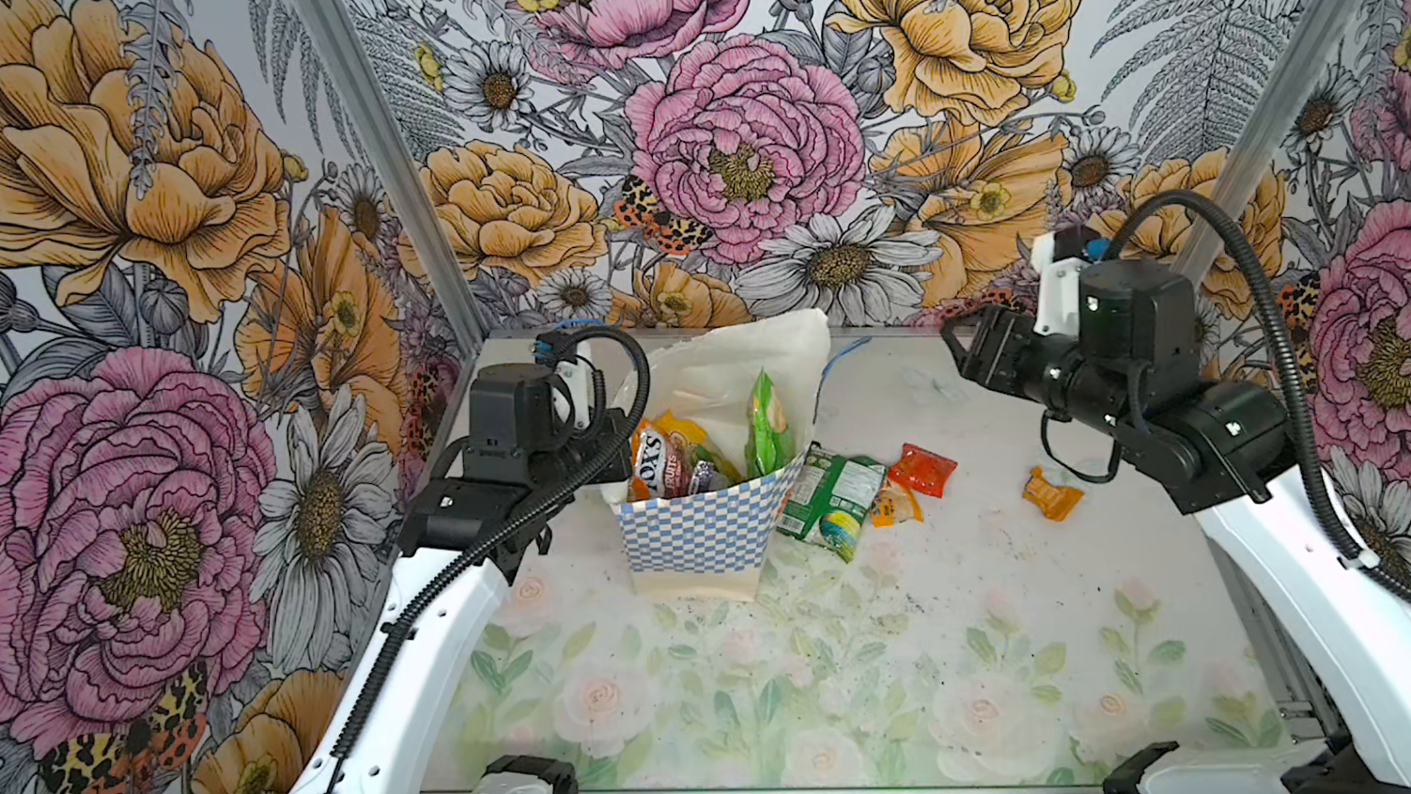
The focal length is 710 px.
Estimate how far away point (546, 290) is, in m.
1.198
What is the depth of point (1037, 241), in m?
0.606
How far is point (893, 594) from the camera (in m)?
0.934
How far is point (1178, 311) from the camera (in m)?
0.458
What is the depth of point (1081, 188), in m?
1.062
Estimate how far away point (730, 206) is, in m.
1.074
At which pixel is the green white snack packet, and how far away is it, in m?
(829, 499), 0.986 m
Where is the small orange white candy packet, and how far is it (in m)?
(895, 503), 1.000 m
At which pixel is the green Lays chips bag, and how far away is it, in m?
(767, 447), 0.844 m
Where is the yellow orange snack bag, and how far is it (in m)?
(678, 435), 0.964 m
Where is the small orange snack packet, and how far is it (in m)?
(1057, 504), 1.012 m
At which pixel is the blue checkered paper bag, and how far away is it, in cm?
(715, 544), 78.1 cm
